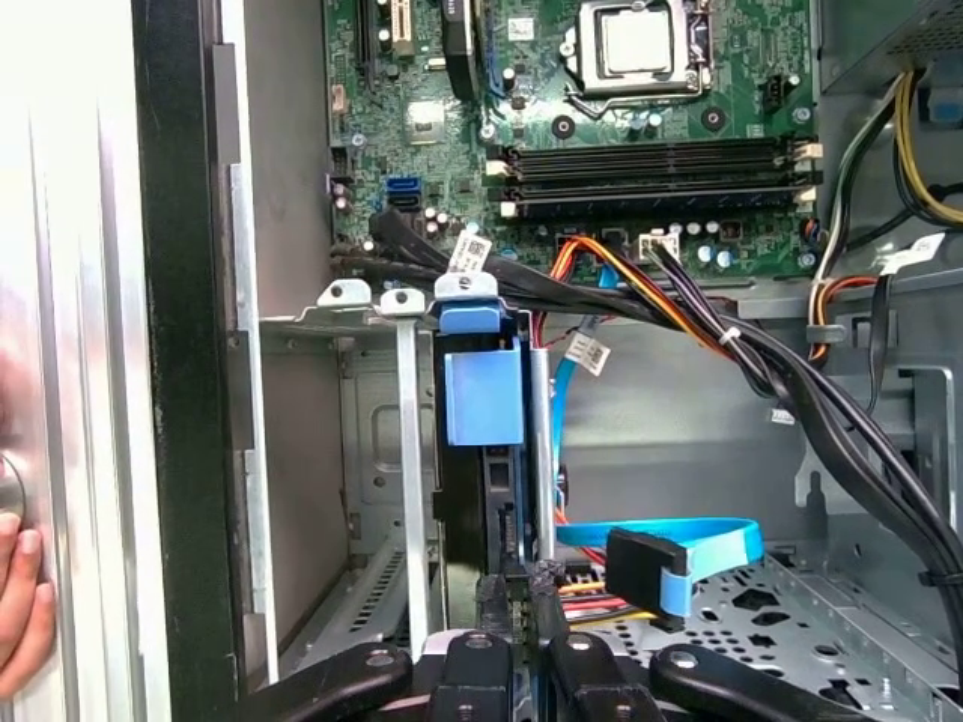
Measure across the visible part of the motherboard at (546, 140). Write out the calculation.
Actual size ≈ 23.9 cm
Edge pixels: (330, 140), (816, 140)
Size in the image = 816 - 330 = 486 px
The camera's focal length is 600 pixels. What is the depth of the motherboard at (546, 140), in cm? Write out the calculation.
Distance from the camera = focal length * actual size / size in the image = 600 * 23.9 / 486 = 29.5 cm
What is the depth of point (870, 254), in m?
0.302
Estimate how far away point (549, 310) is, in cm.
24.8
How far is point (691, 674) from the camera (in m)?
0.102
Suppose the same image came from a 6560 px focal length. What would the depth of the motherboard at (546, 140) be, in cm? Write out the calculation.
Distance from the camera = focal length * actual size / size in the image = 6560 * 23.9 / 486 = 322.6 cm
